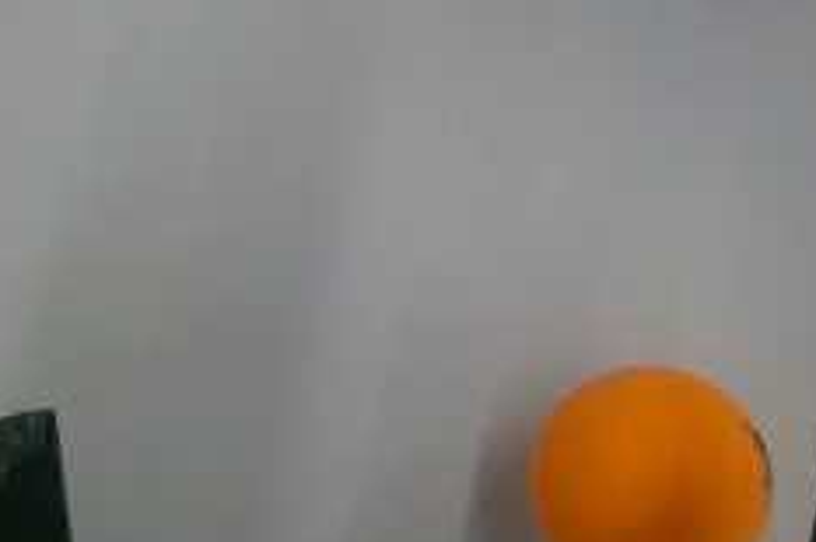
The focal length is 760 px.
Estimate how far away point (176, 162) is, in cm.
18.7
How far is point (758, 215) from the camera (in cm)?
16.6
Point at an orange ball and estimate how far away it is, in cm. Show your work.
Position in the image: (653, 480)
Edge pixels: (530, 480), (768, 480)
Span in pixels = 768 - 530 = 238 px
True span ≈ 3.8 cm
Distance = focal length × true span / span in pixels = 760 × 3.8 / 238 = 12.1 cm
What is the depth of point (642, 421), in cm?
12.3
